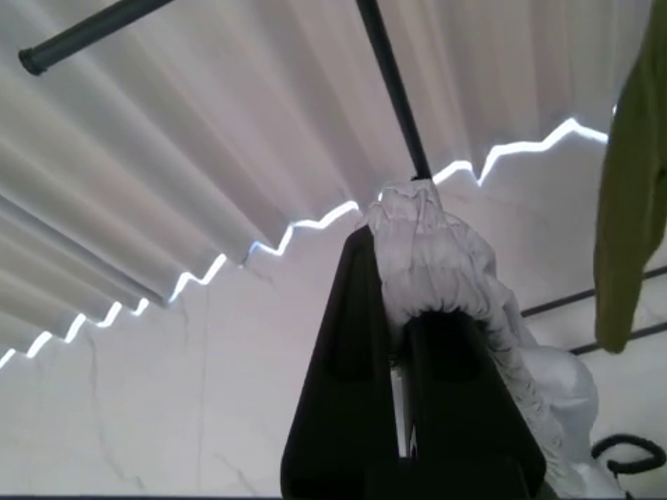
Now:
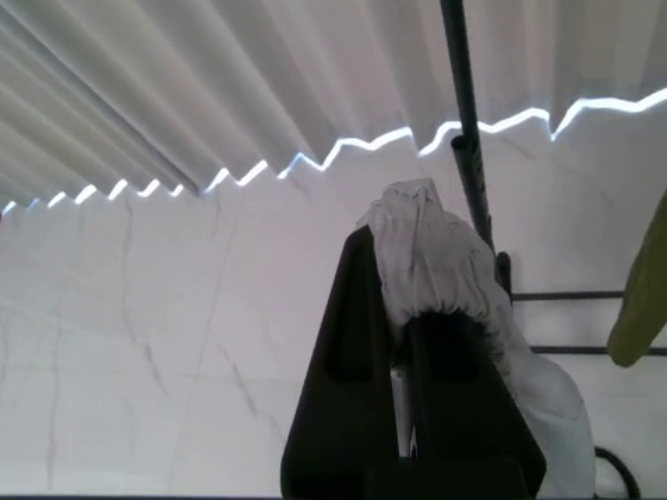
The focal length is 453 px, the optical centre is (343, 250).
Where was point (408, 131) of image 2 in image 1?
[352, 205]
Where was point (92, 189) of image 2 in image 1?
[47, 335]
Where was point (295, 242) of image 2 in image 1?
[271, 330]
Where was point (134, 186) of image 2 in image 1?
[93, 318]
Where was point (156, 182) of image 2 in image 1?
[118, 304]
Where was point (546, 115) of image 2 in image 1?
[468, 165]
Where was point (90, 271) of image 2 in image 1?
[57, 418]
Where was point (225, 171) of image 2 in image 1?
[186, 274]
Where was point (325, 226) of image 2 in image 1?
[297, 308]
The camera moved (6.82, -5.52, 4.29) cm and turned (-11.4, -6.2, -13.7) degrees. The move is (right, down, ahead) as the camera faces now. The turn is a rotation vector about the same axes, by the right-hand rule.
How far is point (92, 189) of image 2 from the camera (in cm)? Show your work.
Same point in image 1: (47, 335)
Lens distortion: small
Corrected for the turn = (47, 335) rotated by (11.4, 6.2, 13.7) degrees = (112, 180)
Disparity in x = 112 - 92 = 20 px
Pixels from centre = 112 - 343 = -231 px
Depth = (focal length * move right - pixels from centre * move ahead) / disparity = (453 * 6.82 - (-231) * 4.29) / 20 = (3089.46 - (-990.99)) / 20 = 4080.45 / 20 = 204.0 cm
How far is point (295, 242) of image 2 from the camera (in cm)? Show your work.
Same point in image 1: (271, 330)
Lens distortion: small
Corrected for the turn = (271, 330) rotated by (11.4, 6.2, 13.7) degrees = (315, 226)
Disparity in x = 315 - 295 = 20 px
Pixels from centre = 315 - 343 = -28 px
Depth = (focal length * move right - pixels from centre * move ahead) / disparity = (453 * 6.82 - (-28) * 4.29) / 20 = (3089.46 - (-120.12)) / 20 = 3209.58 / 20 = 160.5 cm
